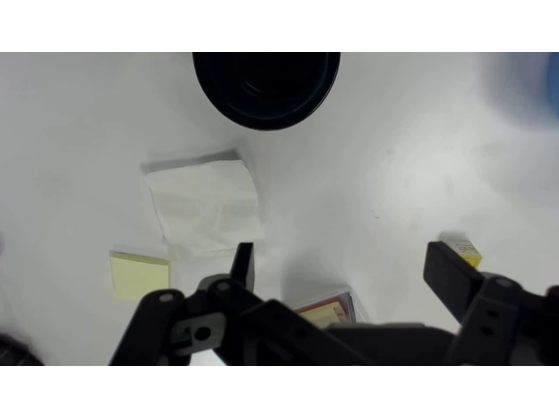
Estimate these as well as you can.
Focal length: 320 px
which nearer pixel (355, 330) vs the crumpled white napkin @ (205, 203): Pixel (355, 330).
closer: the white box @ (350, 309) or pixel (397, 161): Pixel (397, 161).
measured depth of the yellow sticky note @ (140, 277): 45.5 cm.
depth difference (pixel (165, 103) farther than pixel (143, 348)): 24.7 cm.
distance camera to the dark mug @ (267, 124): 24.6 cm.
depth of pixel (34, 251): 44.8 cm.
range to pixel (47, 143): 36.0 cm.
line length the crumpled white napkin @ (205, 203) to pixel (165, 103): 12.0 cm.
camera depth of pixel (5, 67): 31.6 cm.
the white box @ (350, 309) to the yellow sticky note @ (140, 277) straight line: 29.6 cm.
